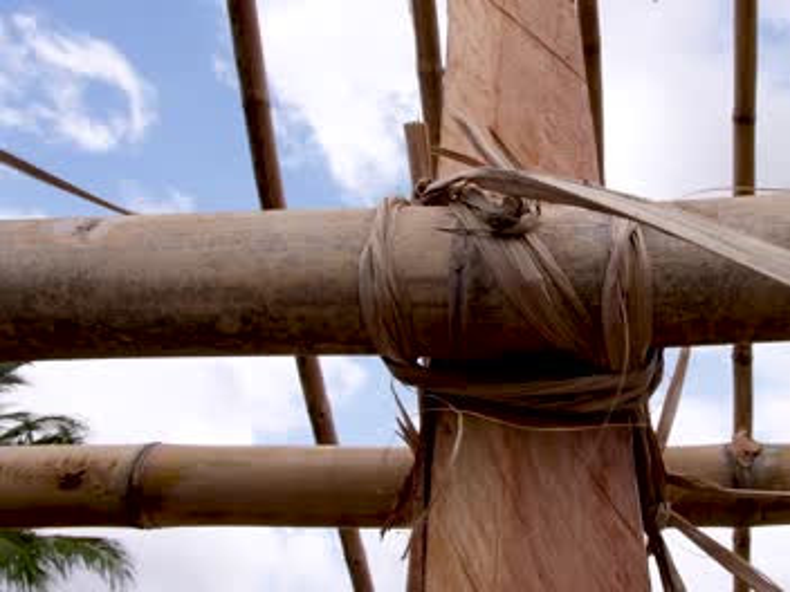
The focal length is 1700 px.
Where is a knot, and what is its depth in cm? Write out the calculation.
Pixel: (537, 297)
Edge pixels: (362, 252), (660, 371)
Size in the image = √((660 − 362)² + (371 − 252)²) = 321 px
True size ≈ 18.0 cm
Depth = focal length × true size ÷ size in the image = 1700 × 18.0 ÷ 321 = 95.3 cm
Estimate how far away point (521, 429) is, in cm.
97.8
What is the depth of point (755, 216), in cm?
96.6
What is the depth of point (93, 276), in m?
0.978
